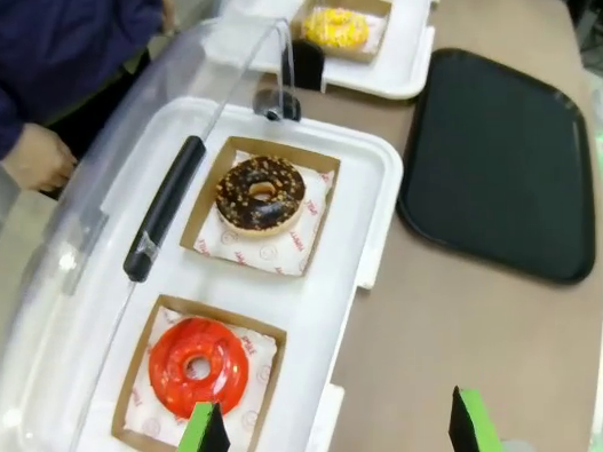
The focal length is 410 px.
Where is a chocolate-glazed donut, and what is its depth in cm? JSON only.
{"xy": [261, 193], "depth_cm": 44.0}
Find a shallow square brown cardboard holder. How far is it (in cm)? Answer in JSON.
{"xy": [143, 443], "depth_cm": 34.3}
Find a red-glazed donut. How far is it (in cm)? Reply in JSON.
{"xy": [195, 338], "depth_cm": 35.8}
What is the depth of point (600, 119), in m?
0.69
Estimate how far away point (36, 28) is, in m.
0.37
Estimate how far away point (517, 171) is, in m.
0.47
